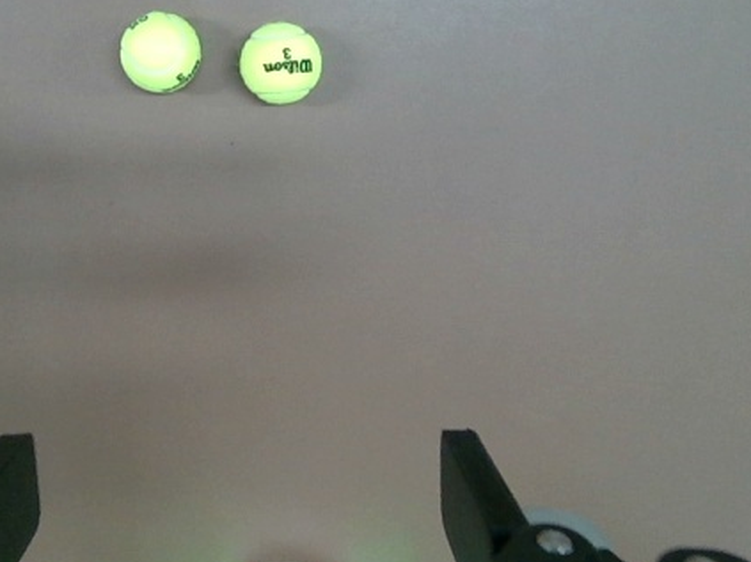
How far should the jaws open to grab the tennis ball located at (277, 54)? Answer in a sentence.
The estimated width of the tennis ball located at (277, 54) is 6.5 cm.

The tennis ball located at (277, 54) is how far from the camera? Answer in a sentence.
From where the picture was taken, the tennis ball located at (277, 54) is about 55.3 cm away.

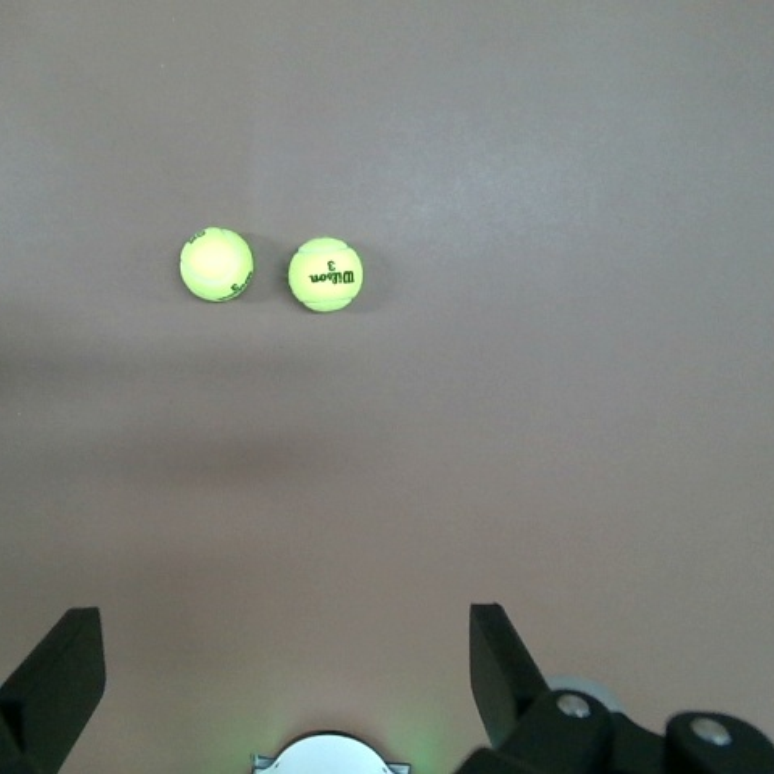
The tennis ball located at (326, 270) is how far from the camera? Answer in a sentence.
From where the picture was taken, the tennis ball located at (326, 270) is about 55.4 cm away.

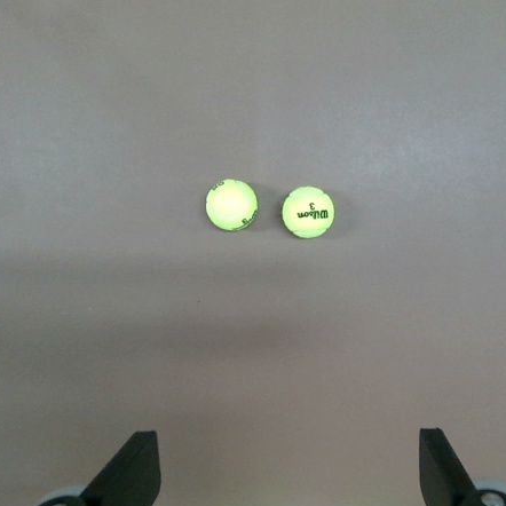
The tennis ball located at (307, 206) is how far from the camera? Answer in a sentence.
From where the picture was taken, the tennis ball located at (307, 206) is about 56.4 cm away.

